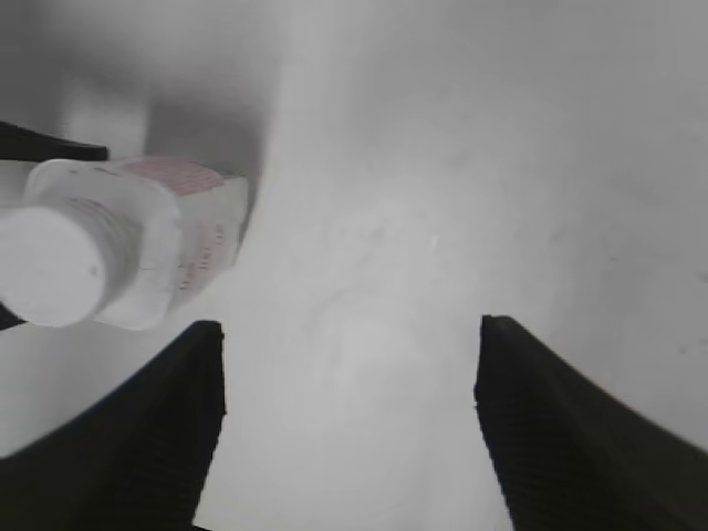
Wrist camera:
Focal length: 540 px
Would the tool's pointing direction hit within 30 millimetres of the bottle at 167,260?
No.
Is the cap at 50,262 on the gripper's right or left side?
Left.
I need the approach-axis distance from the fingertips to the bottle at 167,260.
76 millimetres.
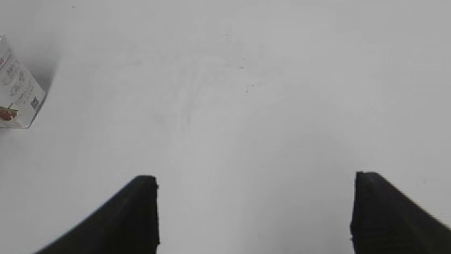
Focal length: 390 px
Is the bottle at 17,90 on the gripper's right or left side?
Left.
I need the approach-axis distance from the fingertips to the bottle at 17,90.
294 millimetres.
